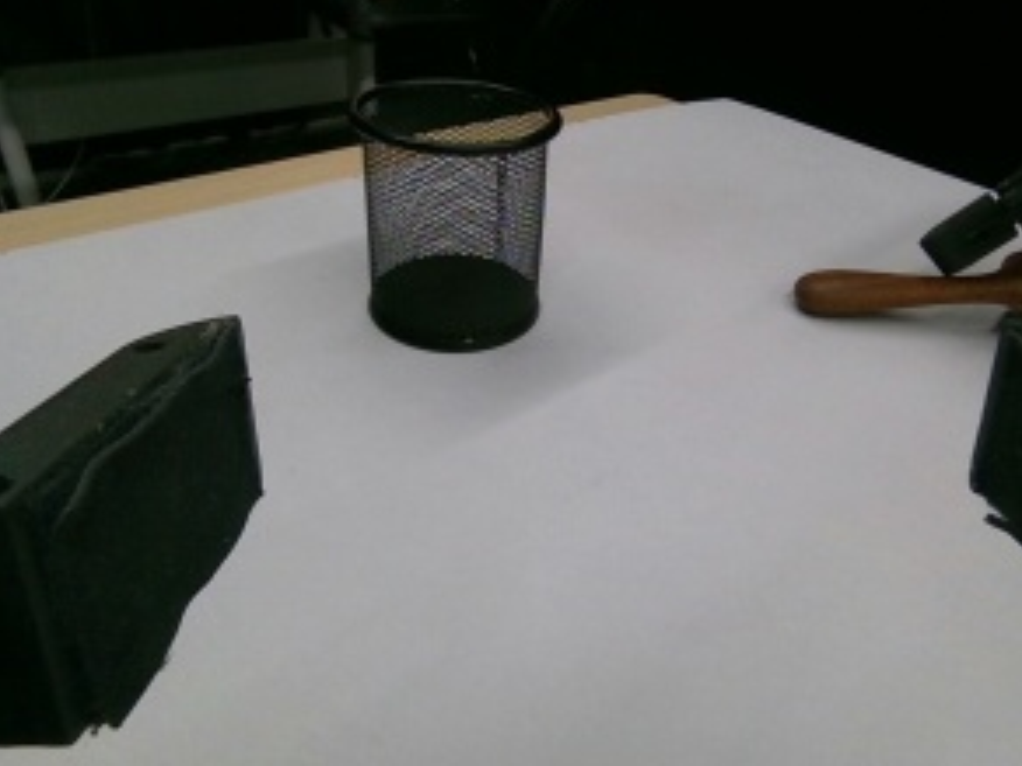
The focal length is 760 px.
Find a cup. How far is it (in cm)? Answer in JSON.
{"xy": [481, 162], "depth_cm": 29.6}
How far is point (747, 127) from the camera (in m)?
0.658
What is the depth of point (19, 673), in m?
0.061
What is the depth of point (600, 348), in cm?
36.0
